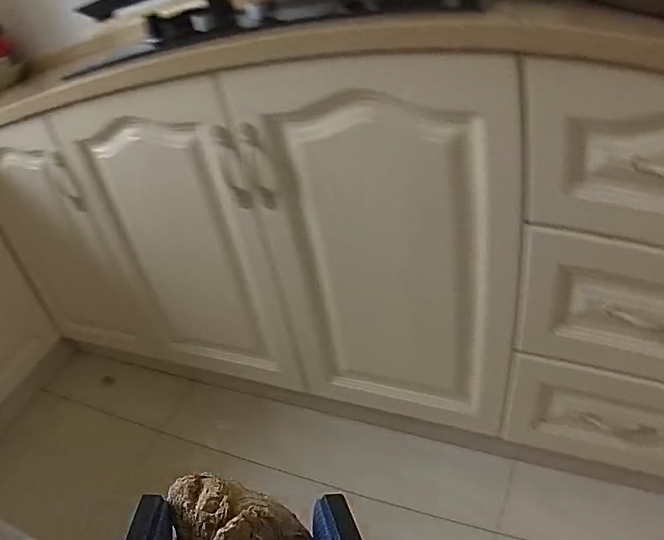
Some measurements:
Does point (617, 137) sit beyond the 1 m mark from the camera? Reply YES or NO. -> NO
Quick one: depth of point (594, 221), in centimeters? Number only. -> 61.0
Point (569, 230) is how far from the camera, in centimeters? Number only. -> 63.5
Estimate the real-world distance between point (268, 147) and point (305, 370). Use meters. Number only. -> 0.481
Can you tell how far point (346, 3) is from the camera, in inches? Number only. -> 29.4
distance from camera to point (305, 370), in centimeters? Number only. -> 103.5
